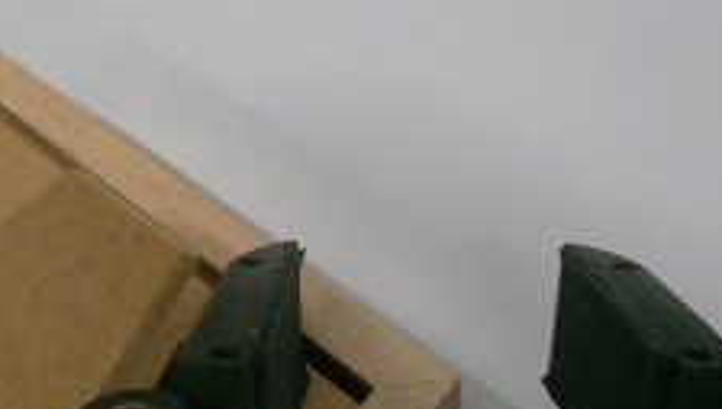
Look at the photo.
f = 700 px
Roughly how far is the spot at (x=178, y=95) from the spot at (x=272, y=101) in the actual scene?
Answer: 2.5 cm
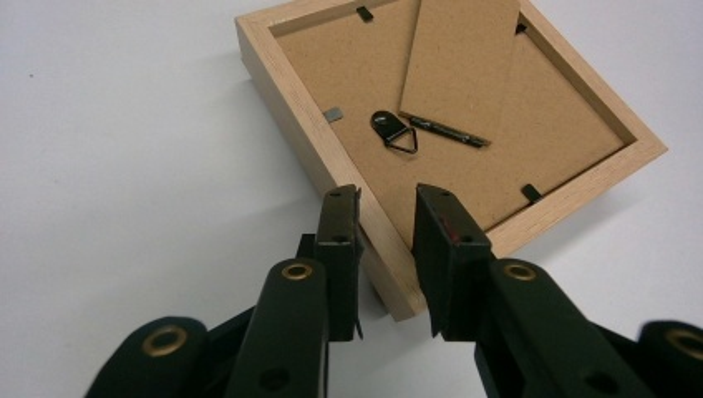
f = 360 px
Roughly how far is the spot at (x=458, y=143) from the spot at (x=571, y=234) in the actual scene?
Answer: 7.1 cm
